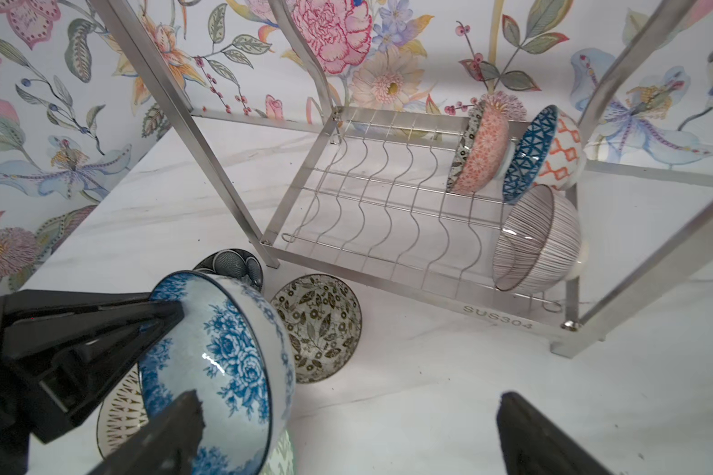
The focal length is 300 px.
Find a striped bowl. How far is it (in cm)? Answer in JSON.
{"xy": [531, 228], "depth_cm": 35.3}
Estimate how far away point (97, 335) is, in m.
0.171
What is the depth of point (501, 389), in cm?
32.6
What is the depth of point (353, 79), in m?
0.561
